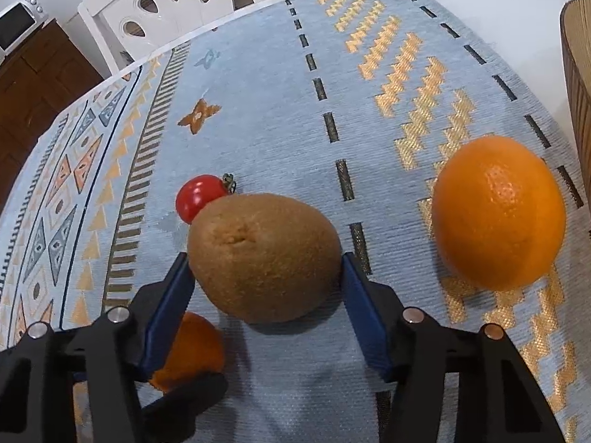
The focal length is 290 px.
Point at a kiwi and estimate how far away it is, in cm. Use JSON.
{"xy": [263, 257], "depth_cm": 8.9}
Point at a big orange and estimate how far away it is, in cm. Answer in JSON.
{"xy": [498, 212], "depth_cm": 6.7}
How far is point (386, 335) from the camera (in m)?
0.068
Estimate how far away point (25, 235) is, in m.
0.280
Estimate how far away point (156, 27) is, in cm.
48.6
